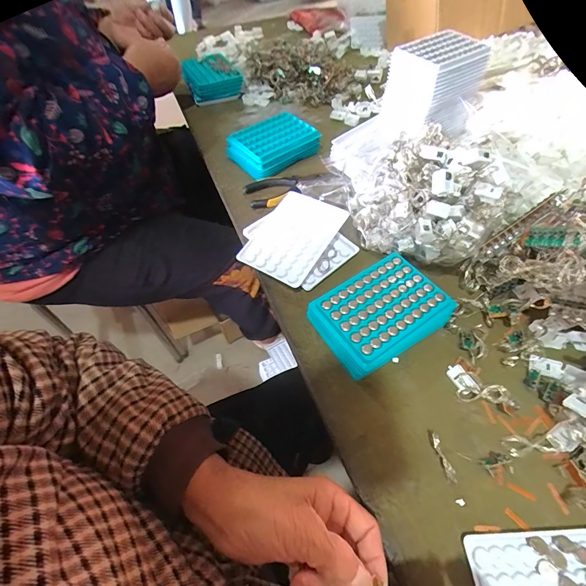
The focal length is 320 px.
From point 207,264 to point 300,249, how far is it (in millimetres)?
312

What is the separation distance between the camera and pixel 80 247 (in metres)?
0.58

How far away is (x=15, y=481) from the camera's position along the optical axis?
187 mm

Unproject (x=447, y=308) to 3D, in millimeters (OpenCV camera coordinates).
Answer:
(165, 17, 345)

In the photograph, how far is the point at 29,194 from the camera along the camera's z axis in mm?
422

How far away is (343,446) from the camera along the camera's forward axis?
0.978 feet

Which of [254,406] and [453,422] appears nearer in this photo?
[453,422]

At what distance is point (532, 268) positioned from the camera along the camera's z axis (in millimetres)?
345

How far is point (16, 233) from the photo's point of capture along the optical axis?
513 mm

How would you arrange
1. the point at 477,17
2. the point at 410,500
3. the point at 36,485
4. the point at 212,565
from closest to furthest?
the point at 36,485 < the point at 212,565 < the point at 410,500 < the point at 477,17

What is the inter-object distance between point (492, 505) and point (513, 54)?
78.3 centimetres

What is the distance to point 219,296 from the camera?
2.451 feet

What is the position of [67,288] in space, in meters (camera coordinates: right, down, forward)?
(-0.428, -0.008, 0.613)

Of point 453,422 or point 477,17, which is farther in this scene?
point 477,17

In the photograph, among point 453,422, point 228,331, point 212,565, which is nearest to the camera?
point 212,565

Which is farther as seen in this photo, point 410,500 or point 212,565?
point 410,500

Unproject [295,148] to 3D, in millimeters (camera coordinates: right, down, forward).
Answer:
(3, -232, 519)

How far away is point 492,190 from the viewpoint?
14.28 inches

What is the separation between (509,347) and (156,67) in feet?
2.52

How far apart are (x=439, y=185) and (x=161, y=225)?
0.50 m

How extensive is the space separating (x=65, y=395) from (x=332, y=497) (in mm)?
225

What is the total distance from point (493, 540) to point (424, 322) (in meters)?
0.18

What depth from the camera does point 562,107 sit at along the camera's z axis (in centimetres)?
51.4
